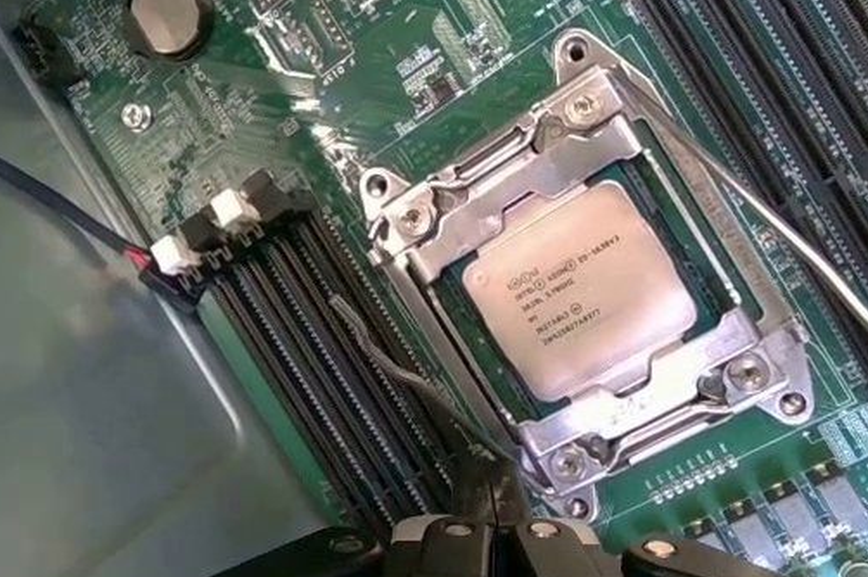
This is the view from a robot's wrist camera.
Which of the cpu or the black-framed metal socket leaves more empty space between itself and the bottom of the image?
=> The black-framed metal socket
Reading the scene right to left like a line of text, which comes first, the black-framed metal socket or the coin battery seen at (x=166, y=9)?
=> The black-framed metal socket
In a copy of this image mirrored top-to-bottom, is the coin battery seen at (x=166, y=9) to the left or right of the cpu?
=> Left
